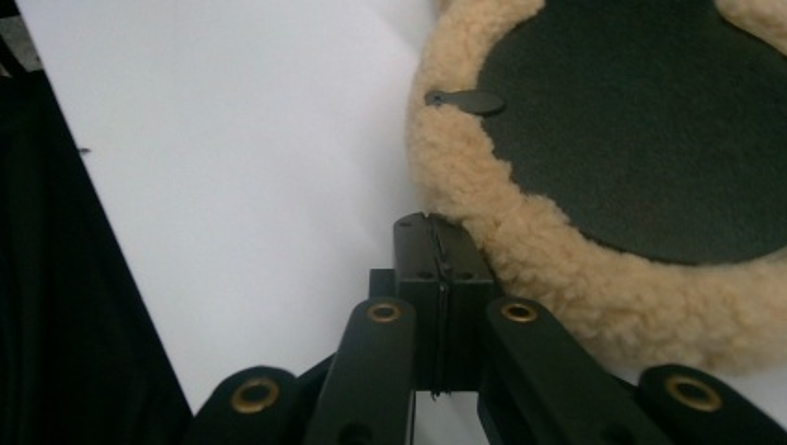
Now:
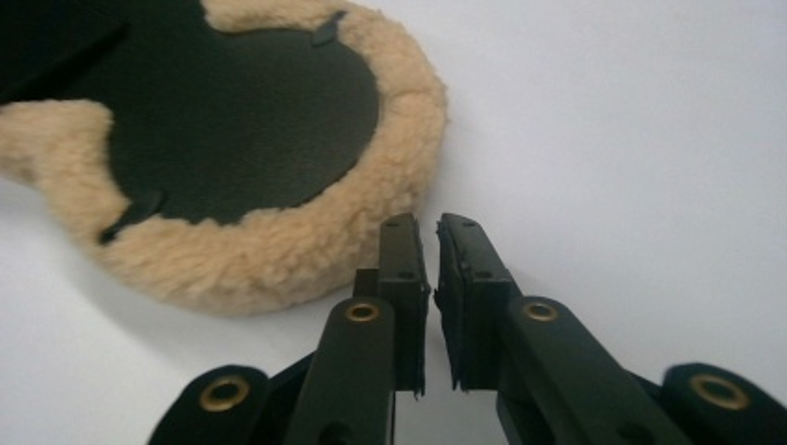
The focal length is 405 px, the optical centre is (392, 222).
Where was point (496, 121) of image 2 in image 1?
out of view
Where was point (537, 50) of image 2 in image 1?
out of view
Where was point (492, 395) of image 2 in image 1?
on the gripper
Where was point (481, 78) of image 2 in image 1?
out of view
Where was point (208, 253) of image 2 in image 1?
moved
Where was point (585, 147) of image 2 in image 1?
out of view
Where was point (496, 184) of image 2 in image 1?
out of view
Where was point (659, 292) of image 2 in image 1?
out of view
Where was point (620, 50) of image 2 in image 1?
out of view
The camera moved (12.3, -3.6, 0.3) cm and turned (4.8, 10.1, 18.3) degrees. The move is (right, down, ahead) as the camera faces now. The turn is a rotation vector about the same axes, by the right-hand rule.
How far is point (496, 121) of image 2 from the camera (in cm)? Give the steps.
Same point in image 1: out of view, so can't triangulate
Depth ≈ 16.4 cm
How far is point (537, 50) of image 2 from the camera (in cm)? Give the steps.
Same point in image 1: out of view, so can't triangulate
Depth ≈ 18.6 cm
